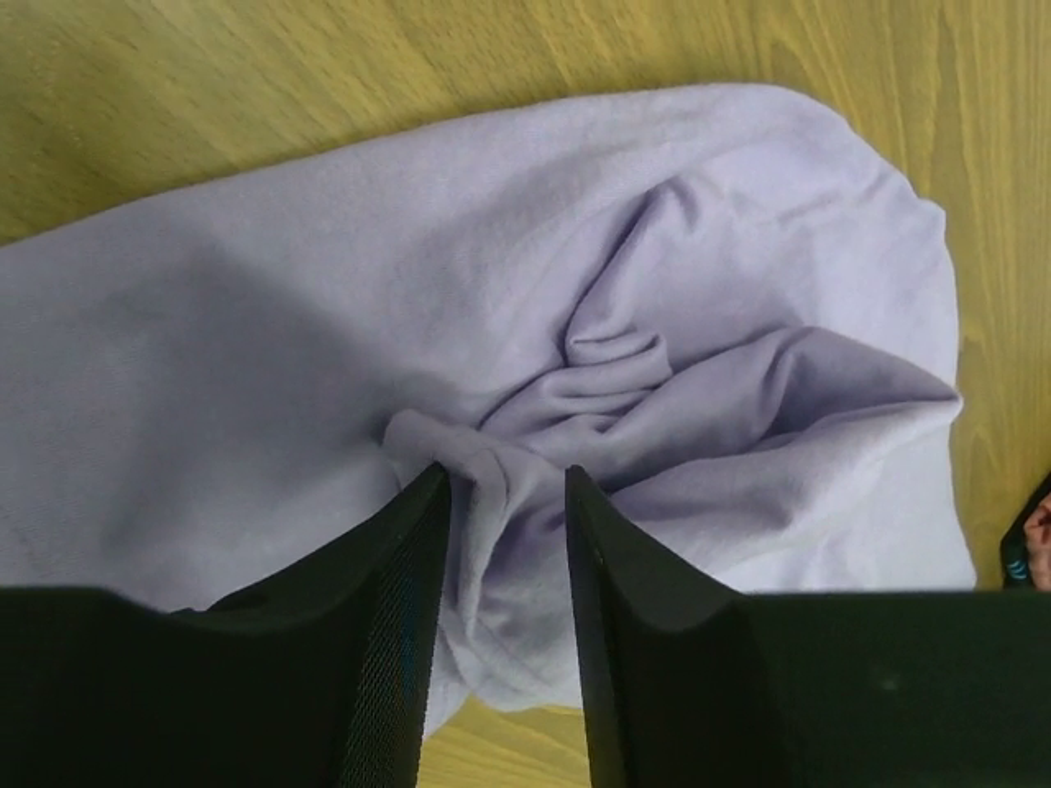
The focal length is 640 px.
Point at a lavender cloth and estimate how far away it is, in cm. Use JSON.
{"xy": [680, 291], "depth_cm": 19.1}
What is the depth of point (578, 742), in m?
0.280
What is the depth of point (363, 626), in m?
0.078
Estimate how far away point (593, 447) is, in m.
0.173
